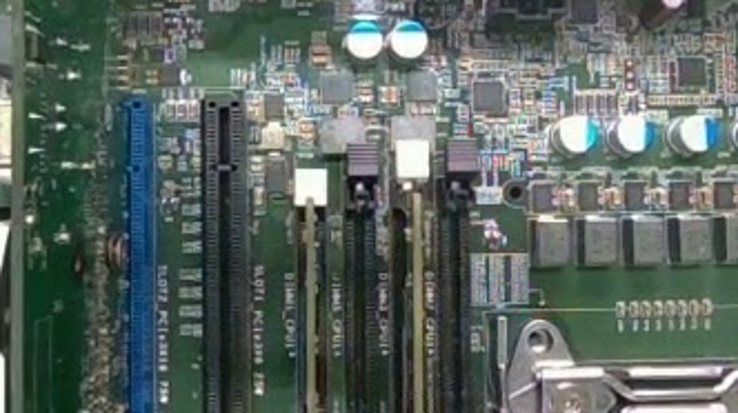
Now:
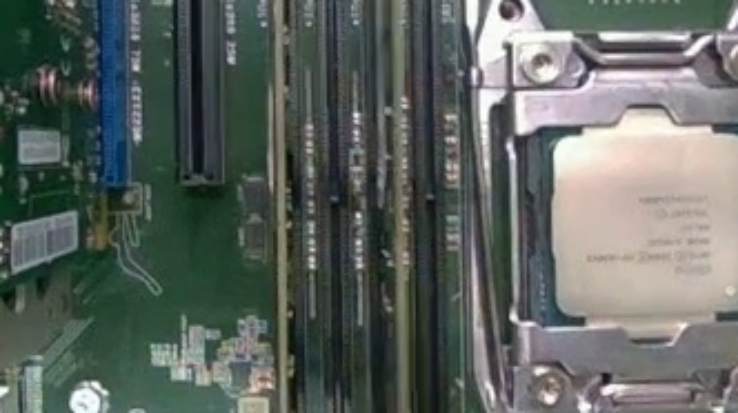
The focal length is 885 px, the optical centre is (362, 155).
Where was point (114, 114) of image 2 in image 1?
out of view
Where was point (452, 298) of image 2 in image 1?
out of view
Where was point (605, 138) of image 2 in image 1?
out of view
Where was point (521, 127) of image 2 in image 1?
out of view
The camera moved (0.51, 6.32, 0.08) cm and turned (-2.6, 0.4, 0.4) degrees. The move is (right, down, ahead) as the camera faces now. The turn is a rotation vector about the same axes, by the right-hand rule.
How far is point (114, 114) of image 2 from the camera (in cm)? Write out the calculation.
Same point in image 1: out of view, so can't triangulate
Estimated depth ≈ 18.3 cm
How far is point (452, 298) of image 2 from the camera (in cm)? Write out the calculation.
Same point in image 1: out of view, so can't triangulate
Estimated depth ≈ 19.1 cm
